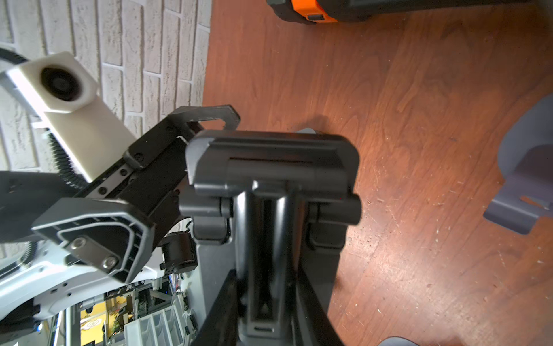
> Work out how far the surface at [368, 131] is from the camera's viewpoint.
Approximately 9 in.
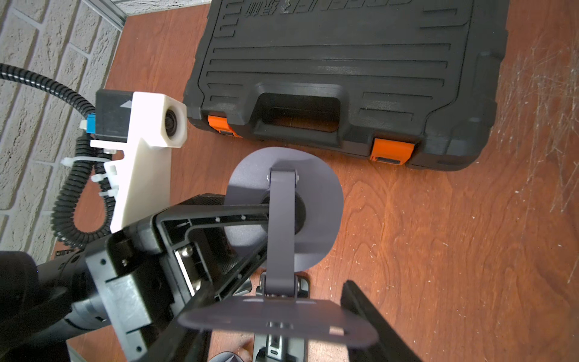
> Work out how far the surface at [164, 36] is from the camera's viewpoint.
Approximately 18 in.
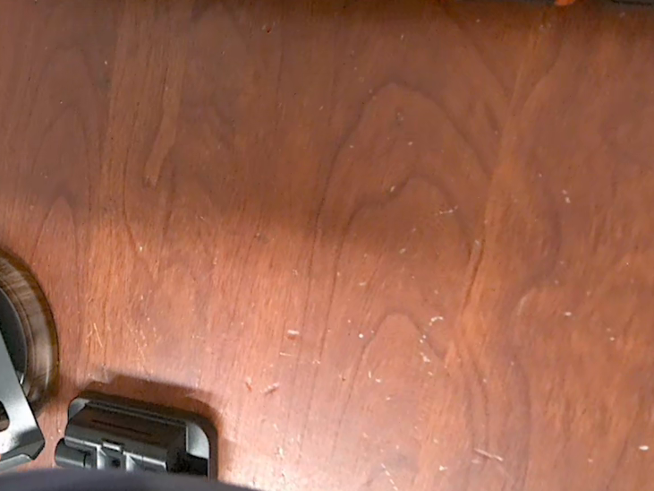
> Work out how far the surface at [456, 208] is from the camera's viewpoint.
Approximately 9 in.
